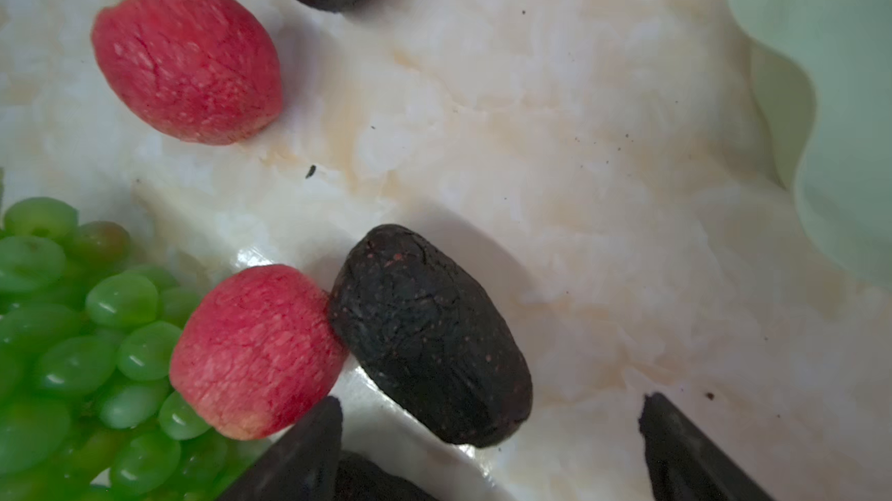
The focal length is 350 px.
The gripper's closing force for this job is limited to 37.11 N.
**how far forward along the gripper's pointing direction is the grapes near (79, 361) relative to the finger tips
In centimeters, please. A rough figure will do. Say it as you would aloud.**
two centimetres

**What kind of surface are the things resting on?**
A glossy, cream marble-patterned surface

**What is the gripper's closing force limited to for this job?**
The closing force is limited to 37.11 N.

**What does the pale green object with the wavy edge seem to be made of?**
It seems to be made of smooth plastic.

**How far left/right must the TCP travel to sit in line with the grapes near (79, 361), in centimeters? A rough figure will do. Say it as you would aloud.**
thirteen centimetres left

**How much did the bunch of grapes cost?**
I can't tell the price of the grapes from a photo.

